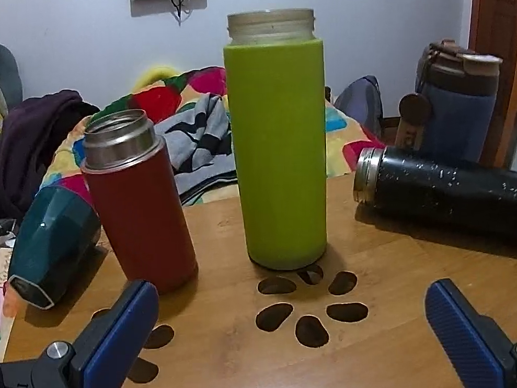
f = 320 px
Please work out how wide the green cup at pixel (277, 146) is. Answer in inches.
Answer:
roughly 2.4 inches
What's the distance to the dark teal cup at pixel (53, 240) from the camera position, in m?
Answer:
roughly 0.194 meters
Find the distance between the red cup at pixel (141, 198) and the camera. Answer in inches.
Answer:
roughly 7.1 inches
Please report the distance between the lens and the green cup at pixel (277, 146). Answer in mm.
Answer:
roughly 192 millimeters
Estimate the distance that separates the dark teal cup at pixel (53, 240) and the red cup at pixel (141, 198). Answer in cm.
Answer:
roughly 10.0 centimeters
